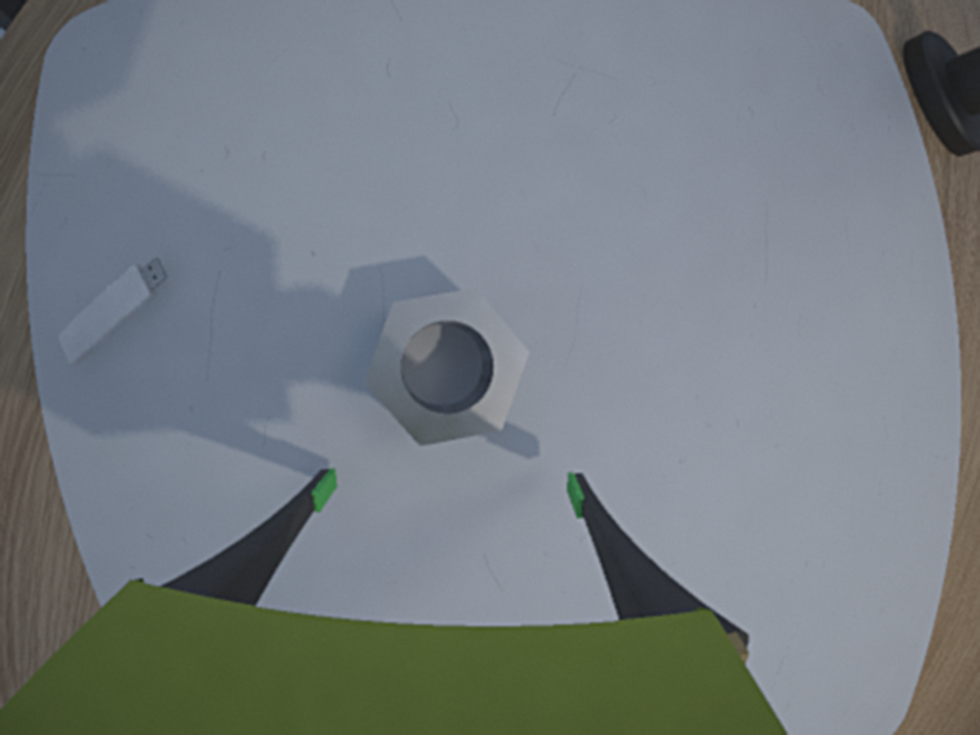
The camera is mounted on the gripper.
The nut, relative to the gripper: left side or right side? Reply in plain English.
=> Right, that's it.
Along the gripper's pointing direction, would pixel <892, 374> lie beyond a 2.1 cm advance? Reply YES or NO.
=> YES
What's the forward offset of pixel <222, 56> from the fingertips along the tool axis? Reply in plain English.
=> Roughly 1.6 cm.
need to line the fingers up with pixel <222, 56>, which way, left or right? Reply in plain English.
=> Pixel <222, 56>? left.
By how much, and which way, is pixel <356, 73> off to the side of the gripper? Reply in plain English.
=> It's 3.2 cm to the left.
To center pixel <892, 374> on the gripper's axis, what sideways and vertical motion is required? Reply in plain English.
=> 21.2 cm to the right and 2.1 cm up, then it's aligned.
